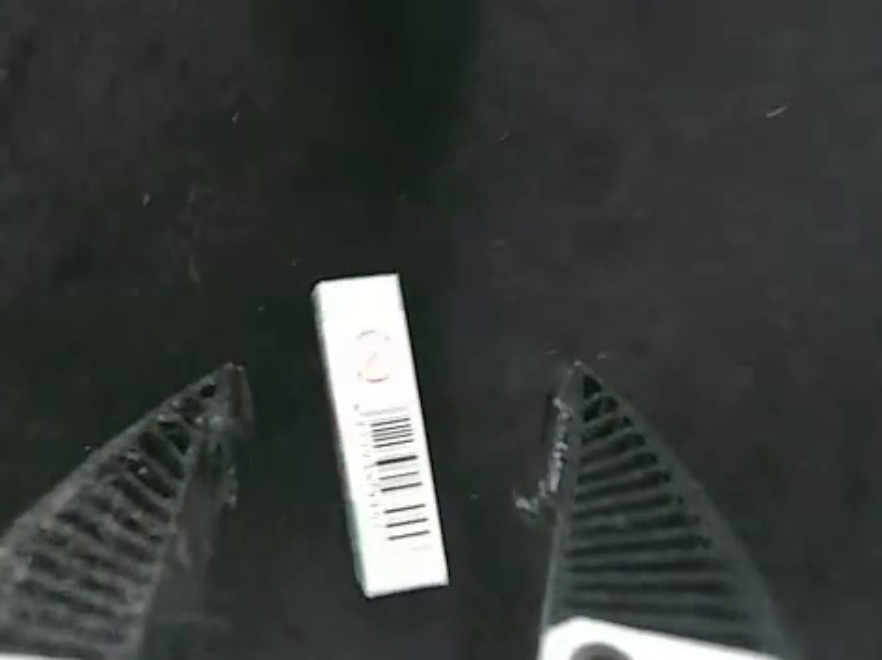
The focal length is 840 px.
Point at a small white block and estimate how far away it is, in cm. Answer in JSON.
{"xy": [378, 435], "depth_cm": 16.6}
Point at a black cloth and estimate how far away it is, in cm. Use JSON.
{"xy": [23, 73], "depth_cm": 17.9}
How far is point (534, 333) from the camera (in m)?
0.180
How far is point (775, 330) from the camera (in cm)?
18.3
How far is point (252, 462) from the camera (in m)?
0.175
